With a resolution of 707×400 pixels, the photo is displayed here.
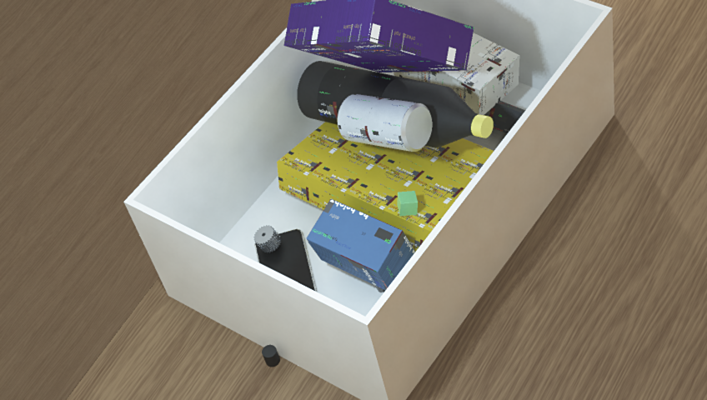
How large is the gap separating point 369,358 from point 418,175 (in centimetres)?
34.7

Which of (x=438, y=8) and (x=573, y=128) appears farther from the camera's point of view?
(x=438, y=8)

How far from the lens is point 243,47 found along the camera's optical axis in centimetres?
352.0

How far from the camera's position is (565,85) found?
181.9 cm

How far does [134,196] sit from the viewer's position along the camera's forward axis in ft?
5.837

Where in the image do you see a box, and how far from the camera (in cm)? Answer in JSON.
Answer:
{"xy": [360, 244], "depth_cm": 180.6}

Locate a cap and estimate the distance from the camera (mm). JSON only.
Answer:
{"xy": [271, 356], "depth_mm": 1818}

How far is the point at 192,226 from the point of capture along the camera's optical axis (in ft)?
6.275

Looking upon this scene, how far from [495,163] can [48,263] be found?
1710 mm

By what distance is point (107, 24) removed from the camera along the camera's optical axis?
3.665 meters

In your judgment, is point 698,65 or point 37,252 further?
point 37,252

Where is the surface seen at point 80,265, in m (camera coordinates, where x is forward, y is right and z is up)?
(3.142, -0.642, -0.154)

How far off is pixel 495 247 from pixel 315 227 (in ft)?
0.815

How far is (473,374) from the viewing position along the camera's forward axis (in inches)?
69.99

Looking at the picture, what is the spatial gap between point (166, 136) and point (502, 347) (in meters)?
1.739

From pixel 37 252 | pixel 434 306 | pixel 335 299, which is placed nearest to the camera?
pixel 434 306

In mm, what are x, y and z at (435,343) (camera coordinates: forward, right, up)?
(1783, 110, -192)

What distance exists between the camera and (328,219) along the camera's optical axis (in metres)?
1.837

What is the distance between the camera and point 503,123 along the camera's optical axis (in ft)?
6.523
